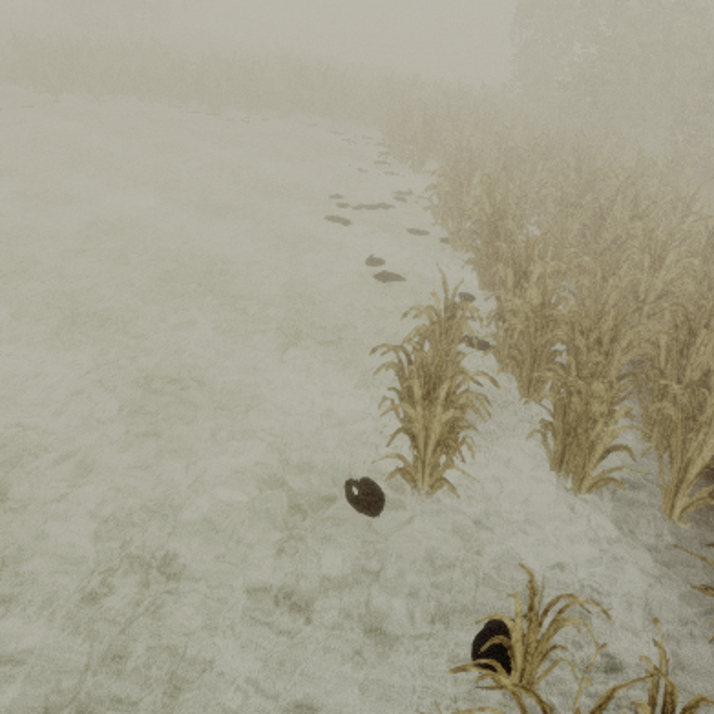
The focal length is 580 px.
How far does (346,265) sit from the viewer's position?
430 inches

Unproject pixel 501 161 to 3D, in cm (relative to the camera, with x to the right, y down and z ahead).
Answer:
(314, -432, 1266)

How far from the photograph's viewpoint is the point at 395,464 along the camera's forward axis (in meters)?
6.48

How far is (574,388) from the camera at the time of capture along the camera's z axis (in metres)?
5.63

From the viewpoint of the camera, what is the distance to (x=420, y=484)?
583 centimetres

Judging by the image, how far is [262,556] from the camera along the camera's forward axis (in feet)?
17.7

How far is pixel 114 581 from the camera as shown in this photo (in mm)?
5013

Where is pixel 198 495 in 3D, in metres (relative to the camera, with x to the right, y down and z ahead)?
(-1.60, 1.37, 5.90)

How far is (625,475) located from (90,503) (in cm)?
546

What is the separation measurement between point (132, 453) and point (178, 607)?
1.94m

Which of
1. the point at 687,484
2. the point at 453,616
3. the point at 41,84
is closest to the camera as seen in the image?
the point at 453,616

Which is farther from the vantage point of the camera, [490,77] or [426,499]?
[490,77]

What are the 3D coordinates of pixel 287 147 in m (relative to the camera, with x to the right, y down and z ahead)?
(-2.21, -6.65, 17.83)

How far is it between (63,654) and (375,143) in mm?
17925

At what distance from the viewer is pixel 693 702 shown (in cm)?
290

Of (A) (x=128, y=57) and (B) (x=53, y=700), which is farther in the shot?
(A) (x=128, y=57)

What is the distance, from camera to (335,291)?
9986 millimetres

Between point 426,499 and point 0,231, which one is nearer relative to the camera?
point 426,499

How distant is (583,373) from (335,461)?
2.71 meters

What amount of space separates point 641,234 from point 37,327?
332 inches

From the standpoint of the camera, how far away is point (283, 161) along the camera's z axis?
16.5 metres

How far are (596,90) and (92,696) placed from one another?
1971cm

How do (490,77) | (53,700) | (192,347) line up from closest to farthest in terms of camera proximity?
(53,700) < (192,347) < (490,77)
